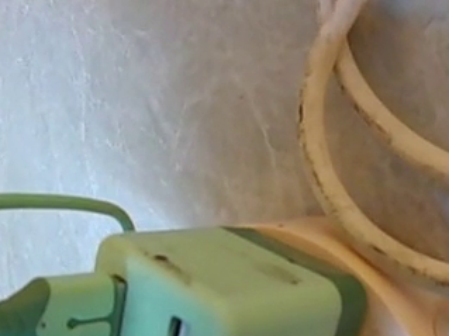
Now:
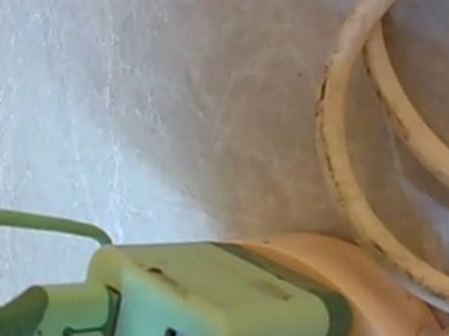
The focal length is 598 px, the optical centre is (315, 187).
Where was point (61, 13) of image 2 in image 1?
[40, 56]
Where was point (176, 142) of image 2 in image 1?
[142, 168]
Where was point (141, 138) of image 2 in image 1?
[113, 167]
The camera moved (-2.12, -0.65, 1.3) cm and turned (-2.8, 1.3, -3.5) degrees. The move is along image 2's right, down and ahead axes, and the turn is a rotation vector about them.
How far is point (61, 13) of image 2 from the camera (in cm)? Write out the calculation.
In image 1: (40, 56)
Lens distortion: too large to triangulate
Estimated depth ≈ 25.4 cm
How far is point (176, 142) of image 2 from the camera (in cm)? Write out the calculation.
In image 1: (142, 168)
Lens distortion: too large to triangulate
Estimated depth ≈ 20.5 cm
